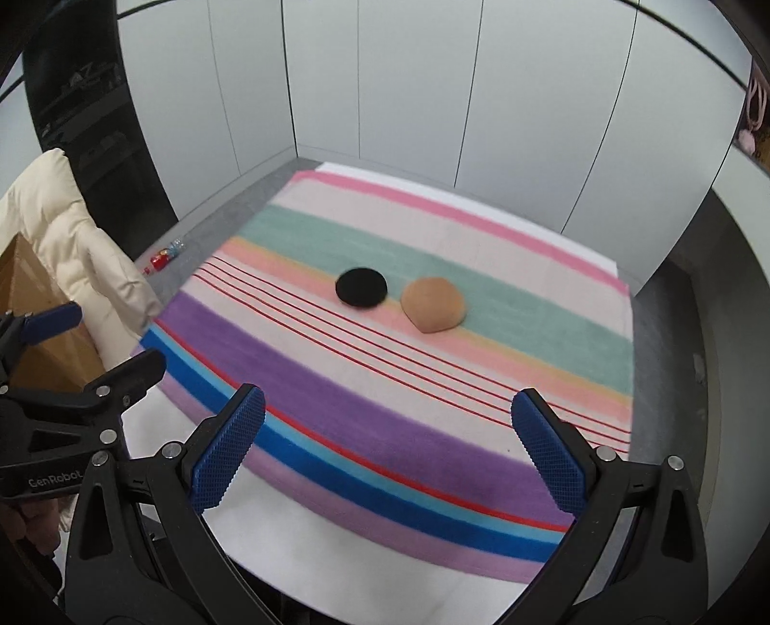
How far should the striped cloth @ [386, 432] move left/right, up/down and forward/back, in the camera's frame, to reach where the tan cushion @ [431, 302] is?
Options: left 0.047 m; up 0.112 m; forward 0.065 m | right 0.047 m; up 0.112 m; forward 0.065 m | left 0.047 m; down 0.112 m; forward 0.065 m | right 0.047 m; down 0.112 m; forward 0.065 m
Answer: right 0.047 m; up 0.112 m; forward 0.065 m
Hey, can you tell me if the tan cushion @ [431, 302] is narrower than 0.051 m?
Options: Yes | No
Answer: No
